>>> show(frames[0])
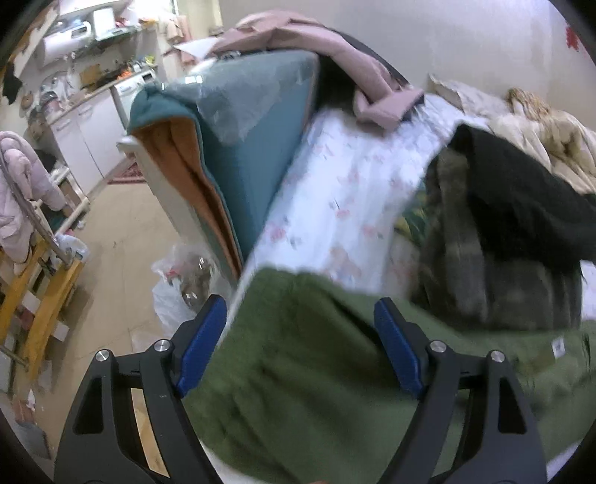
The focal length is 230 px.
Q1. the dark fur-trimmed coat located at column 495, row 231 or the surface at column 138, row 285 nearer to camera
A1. The dark fur-trimmed coat located at column 495, row 231

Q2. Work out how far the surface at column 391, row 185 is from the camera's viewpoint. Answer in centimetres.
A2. 31.5 cm

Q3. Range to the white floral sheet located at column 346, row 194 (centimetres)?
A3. 29.9 cm

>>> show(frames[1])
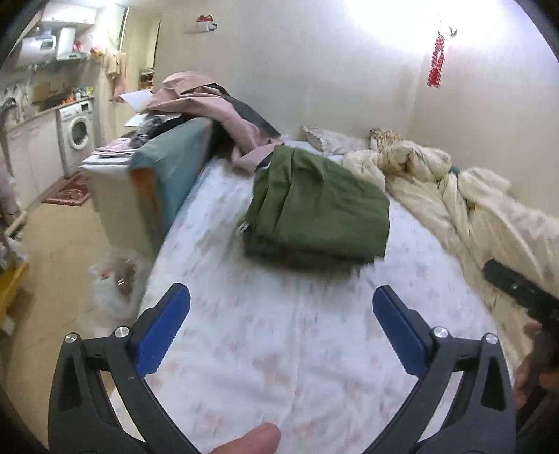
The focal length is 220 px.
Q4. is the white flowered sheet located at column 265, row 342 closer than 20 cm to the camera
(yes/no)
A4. No

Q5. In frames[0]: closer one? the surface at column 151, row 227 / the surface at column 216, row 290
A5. The surface at column 216, row 290

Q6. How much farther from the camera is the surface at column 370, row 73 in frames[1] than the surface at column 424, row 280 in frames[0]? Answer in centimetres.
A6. 94.6 cm

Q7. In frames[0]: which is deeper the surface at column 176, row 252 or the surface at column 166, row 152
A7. The surface at column 176, row 252

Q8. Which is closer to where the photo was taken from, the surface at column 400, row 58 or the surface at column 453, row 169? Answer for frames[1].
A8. The surface at column 453, row 169

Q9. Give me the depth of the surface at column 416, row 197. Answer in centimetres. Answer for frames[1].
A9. 75.1 cm

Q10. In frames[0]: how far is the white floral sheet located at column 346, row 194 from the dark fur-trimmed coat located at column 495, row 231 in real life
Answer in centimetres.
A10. 19.4 cm

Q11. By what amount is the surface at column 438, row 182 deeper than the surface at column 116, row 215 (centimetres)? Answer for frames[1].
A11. 19.6 cm

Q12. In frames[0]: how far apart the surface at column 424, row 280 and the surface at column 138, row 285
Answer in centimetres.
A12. 94.2 cm

